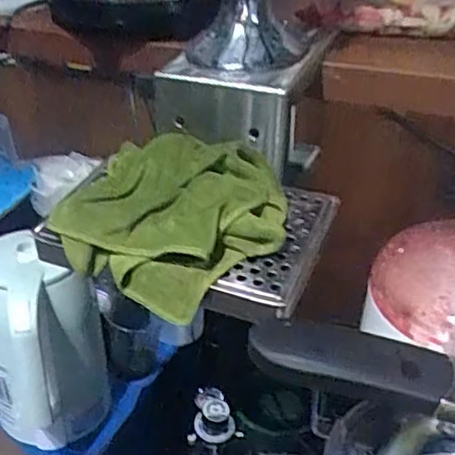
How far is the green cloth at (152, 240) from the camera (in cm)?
51.5
